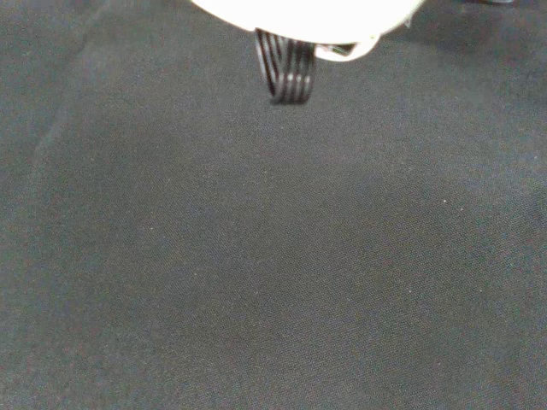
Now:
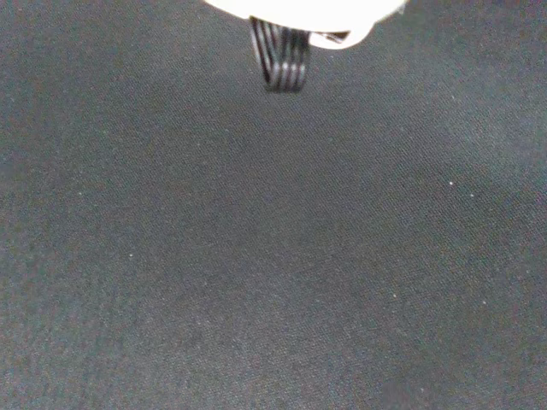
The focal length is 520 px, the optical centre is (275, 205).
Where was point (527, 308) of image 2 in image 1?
[514, 293]
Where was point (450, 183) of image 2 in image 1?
[444, 201]
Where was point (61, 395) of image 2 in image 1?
[142, 391]
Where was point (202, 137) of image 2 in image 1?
[246, 177]
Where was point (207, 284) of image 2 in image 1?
[258, 292]
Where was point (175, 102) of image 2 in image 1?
[223, 152]
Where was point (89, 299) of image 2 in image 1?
[162, 311]
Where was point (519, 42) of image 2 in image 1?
[485, 93]
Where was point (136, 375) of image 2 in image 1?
[204, 370]
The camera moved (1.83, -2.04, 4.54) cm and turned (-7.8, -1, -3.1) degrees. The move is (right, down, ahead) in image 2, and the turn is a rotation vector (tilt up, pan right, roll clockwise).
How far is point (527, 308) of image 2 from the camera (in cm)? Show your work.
Same point in image 1: (514, 293)
Lens distortion: small
Without the rotation = (514, 293) rotated by (7.8, 1, 3.1) degrees = (518, 235)
Disparity in y = 235 − 308 = -73 px
Pixels from centre = 235 − 205 = 30 px
Depth = (focal length × move down − pixels from centre × move ahead) / disparity = (520 × (-2.04) − 30 × 4.54) / (-73) = (-1060.8 − 136.2) / (-73) = -1197 / (-73) = 16.4 cm
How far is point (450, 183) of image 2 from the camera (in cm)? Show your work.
Same point in image 1: (444, 201)
Lens distortion: small
Without the rotation = (444, 201) rotated by (7.8, 1, 3.1) degrees = (458, 139)
Disparity in y = 139 − 183 = -44 px
Pixels from centre = 139 − 205 = -66 px
Depth = (focal length × move down − pixels from centre × move ahead) / disparity = (520 × (-2.04) − (-66) × 4.54) / (-44) = (-1060.8 − (-299.64)) / (-44) = -761.16 / (-44) = 17.3 cm
